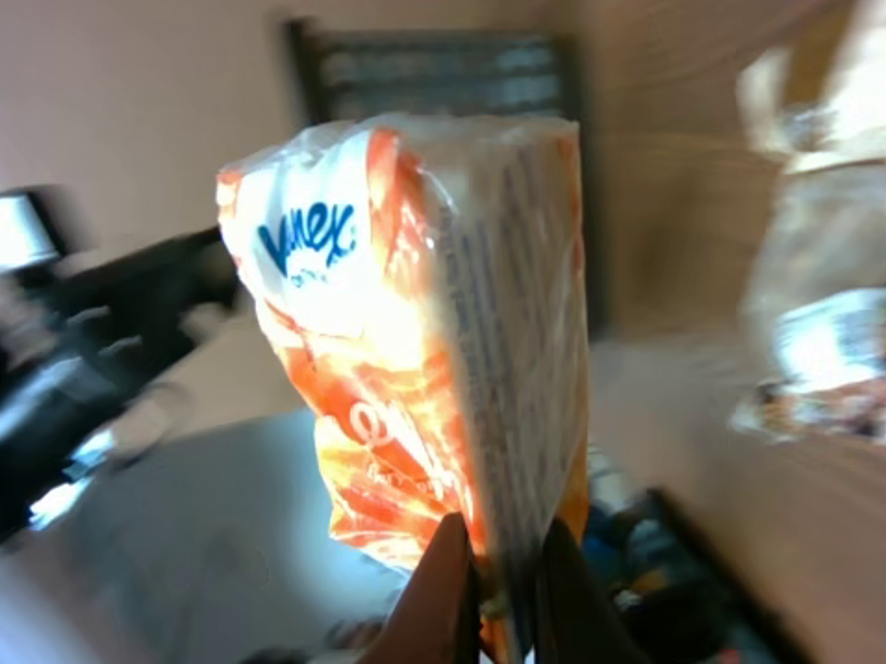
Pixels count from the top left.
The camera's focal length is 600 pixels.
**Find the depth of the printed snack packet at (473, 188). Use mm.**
The camera is 72 millimeters from the printed snack packet at (473, 188).

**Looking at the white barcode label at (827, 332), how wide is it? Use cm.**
Close to 3.7 centimeters.

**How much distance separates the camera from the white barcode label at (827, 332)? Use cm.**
About 25.3 centimeters from the camera.

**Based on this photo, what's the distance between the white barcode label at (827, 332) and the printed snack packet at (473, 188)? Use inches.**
~8.9 inches

